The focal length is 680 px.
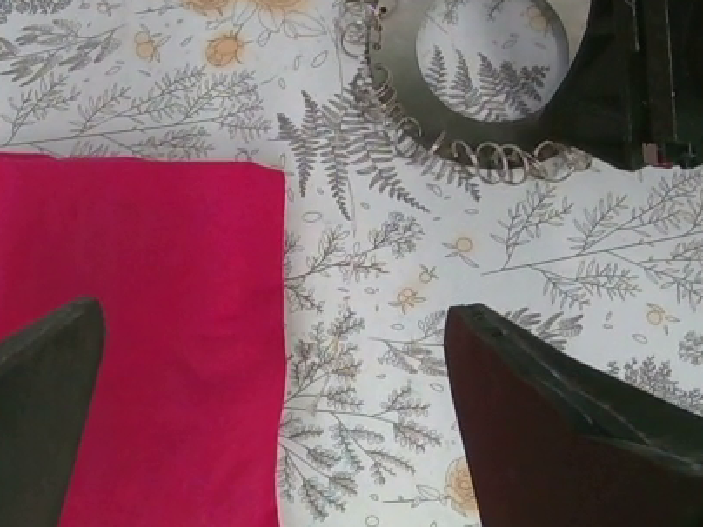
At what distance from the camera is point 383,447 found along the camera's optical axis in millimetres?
353

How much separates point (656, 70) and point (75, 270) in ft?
0.91

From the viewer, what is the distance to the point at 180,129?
368 millimetres

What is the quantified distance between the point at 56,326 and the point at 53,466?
0.03 meters

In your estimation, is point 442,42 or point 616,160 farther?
point 442,42

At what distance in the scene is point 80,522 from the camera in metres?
0.32

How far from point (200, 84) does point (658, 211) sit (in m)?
0.26

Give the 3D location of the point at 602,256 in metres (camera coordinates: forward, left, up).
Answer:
(0.379, -0.135, 0.004)

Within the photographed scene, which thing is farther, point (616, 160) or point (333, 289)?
point (333, 289)

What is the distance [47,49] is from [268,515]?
282mm

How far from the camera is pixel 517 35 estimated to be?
15.53 inches

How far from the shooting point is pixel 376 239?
36.9cm

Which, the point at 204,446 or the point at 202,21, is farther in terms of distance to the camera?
the point at 202,21

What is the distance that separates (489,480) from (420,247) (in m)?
0.25

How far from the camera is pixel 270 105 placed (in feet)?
1.23

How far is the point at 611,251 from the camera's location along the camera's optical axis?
379 millimetres

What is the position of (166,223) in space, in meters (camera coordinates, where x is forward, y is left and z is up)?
(0.340, 0.095, 0.021)

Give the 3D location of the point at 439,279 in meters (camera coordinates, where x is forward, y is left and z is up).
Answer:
(0.369, -0.046, -0.008)

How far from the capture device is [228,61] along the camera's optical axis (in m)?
0.38

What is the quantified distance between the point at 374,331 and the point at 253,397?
0.07 metres

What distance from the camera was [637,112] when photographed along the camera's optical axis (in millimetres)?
290
